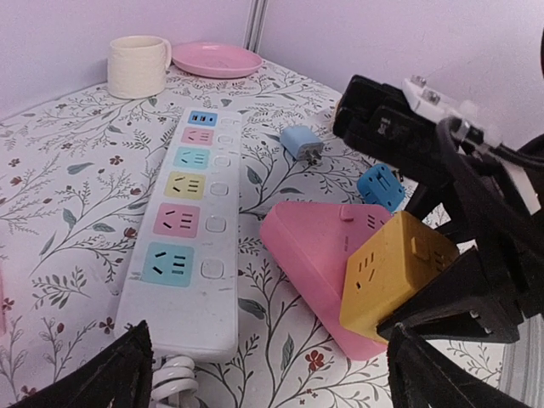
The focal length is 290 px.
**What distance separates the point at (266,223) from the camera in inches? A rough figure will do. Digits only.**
8

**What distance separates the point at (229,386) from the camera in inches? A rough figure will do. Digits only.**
6

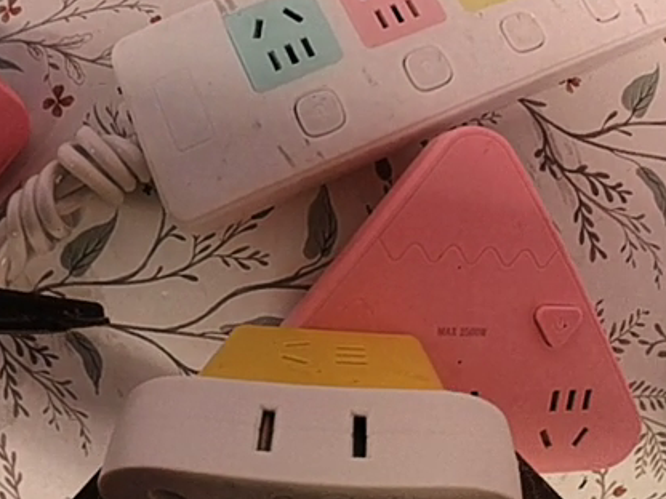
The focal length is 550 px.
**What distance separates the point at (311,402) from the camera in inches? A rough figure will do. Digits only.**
3

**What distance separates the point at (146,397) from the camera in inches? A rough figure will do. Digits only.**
3

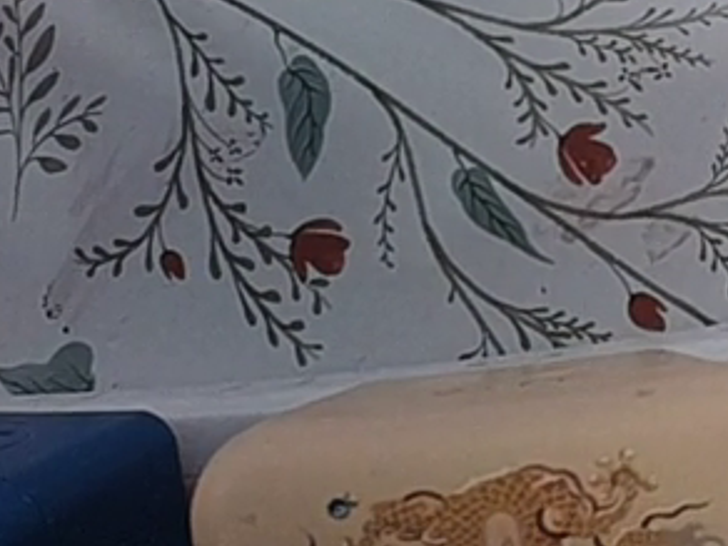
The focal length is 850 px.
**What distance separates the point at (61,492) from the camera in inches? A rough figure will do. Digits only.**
4

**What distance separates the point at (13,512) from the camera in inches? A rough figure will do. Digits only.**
4

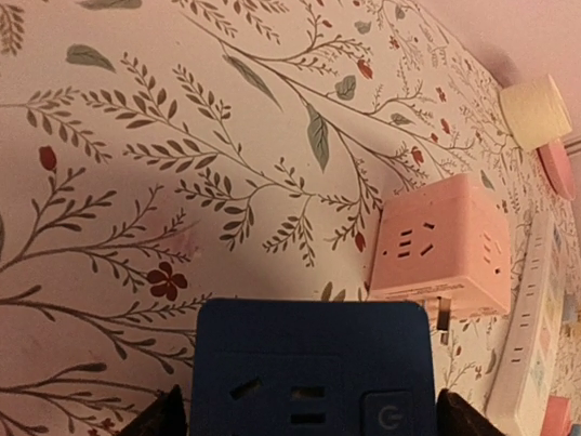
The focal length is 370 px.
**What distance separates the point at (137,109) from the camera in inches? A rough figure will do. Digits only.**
5

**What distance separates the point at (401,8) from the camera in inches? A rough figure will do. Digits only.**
13

